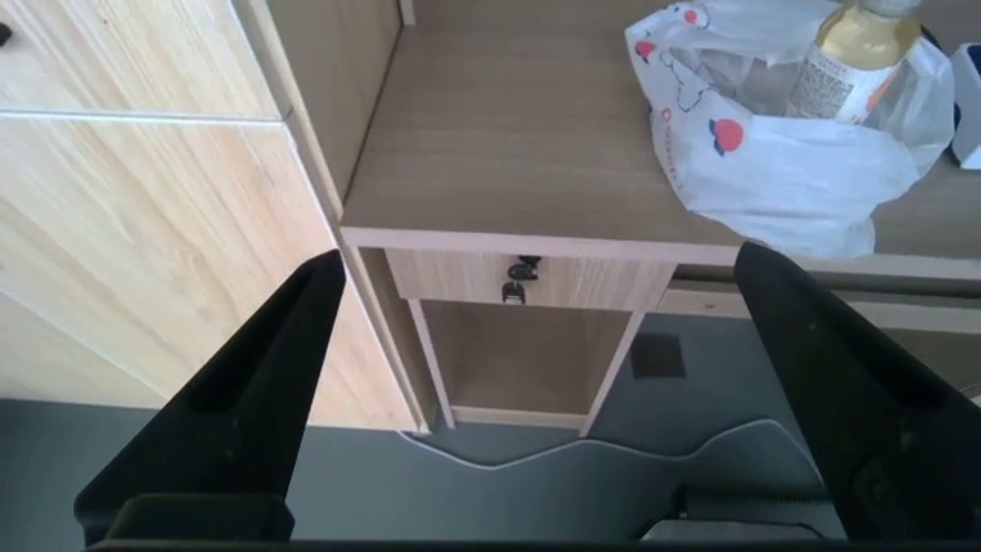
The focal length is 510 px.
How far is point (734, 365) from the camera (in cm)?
114.9
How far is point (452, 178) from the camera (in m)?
0.491
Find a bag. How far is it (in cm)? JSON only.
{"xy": [785, 177], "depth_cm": 39.4}
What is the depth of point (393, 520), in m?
0.985
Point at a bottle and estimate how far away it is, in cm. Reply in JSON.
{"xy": [866, 39], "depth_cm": 37.8}
